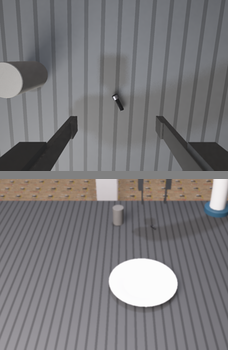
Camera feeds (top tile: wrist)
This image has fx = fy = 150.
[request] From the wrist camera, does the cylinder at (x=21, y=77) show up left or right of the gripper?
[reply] left
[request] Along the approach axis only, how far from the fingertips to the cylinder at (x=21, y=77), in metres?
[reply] approx. 0.028m
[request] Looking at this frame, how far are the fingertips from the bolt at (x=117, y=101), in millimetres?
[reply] approx. 85mm
